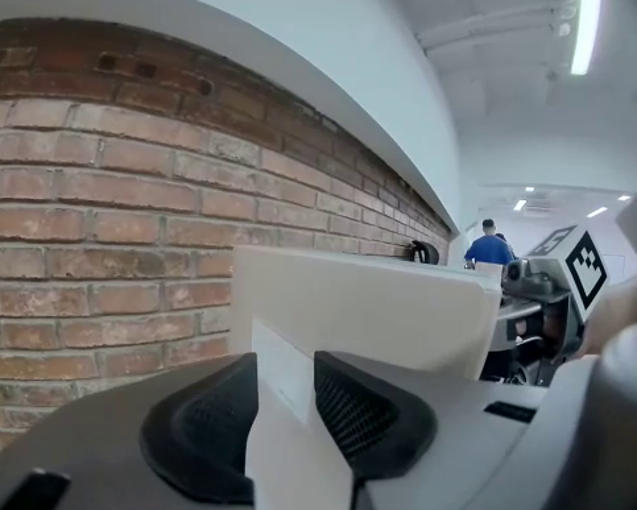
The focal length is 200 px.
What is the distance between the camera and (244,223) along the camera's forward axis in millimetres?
385

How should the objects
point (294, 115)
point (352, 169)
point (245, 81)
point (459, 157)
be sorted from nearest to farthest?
point (245, 81) < point (294, 115) < point (352, 169) < point (459, 157)

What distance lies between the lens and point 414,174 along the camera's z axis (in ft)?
2.70

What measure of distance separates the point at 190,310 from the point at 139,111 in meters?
0.37

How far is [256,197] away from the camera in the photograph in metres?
0.40

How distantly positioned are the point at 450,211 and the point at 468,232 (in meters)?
1.50

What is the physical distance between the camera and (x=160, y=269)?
269 mm

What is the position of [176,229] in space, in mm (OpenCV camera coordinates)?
(-241, -44, 285)

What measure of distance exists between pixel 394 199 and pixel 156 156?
3.130 feet

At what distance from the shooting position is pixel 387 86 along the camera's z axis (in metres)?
0.53

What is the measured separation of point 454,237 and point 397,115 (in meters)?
2.46

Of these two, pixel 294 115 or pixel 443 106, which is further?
pixel 443 106

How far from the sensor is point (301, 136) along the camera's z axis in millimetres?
476

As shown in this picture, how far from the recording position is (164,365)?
274mm

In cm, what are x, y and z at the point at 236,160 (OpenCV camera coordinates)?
(-16.0, -19.4, 35.7)

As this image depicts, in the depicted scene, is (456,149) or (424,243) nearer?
(424,243)

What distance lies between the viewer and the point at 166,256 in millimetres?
277

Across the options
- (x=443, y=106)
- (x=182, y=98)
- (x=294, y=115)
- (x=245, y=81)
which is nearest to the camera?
(x=182, y=98)

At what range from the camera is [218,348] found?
358 millimetres

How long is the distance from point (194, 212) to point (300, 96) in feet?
1.21

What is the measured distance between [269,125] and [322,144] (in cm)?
18.3

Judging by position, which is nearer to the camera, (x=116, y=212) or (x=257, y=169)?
(x=116, y=212)

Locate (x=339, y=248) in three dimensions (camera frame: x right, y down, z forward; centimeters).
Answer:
(6.7, -2.1, 63.2)
